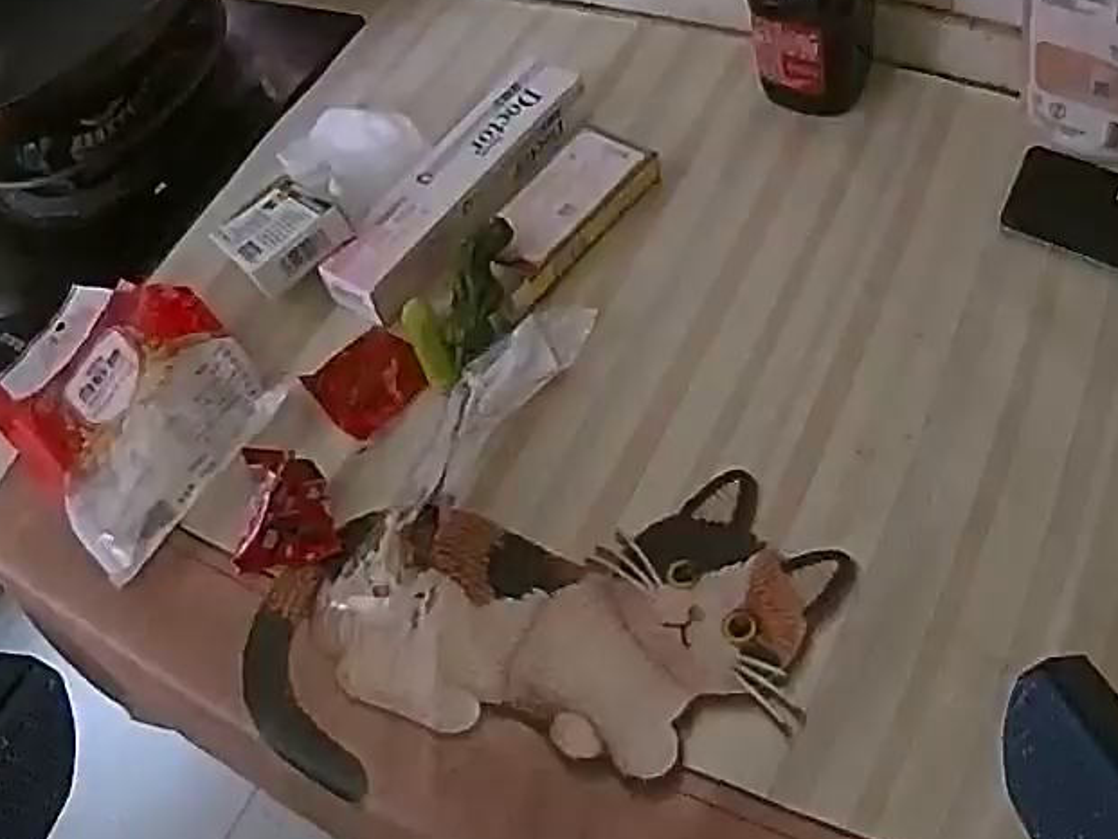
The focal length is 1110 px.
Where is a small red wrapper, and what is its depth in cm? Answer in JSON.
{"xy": [288, 521], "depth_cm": 55.5}
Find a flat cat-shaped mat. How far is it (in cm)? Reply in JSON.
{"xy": [549, 620], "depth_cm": 51.2}
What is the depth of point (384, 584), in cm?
49.0
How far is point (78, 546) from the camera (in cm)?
59.0
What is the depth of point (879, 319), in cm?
57.5
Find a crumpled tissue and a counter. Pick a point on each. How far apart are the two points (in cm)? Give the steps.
Crumpled tissue: pixel (351, 143), depth: about 71.9 cm
Counter: pixel (910, 278), depth: about 58.6 cm
Gap in the image plane: about 34.3 cm
Depth gap = 71.9 - 58.6 = 13.3 cm
Total distance = sqrt(gap in the image plane^2 + depth gap^2) = sqrt(34.3^2 + 13.3^2) = 36.8 cm
